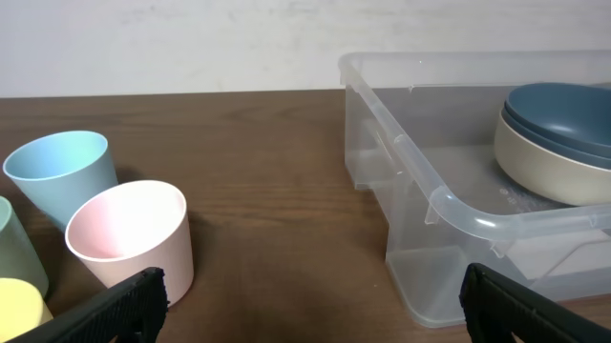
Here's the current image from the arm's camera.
### Looking across the image horizontally, which side of the pink cup located at column 128, row 236 are the gripper fingers on?
right

### i need to know: does the container located at column 425, row 98 go farther from the camera or closer to the camera when it's moved to the pink cup located at column 128, row 236?
closer

### Answer right or left: where is the pink cup located at column 128, row 236 relative to the container located at column 425, row 98 in the photo?
left

### Picture-wise, is the pink cup located at column 128, row 236 up or down from the container located at column 425, row 98?
down

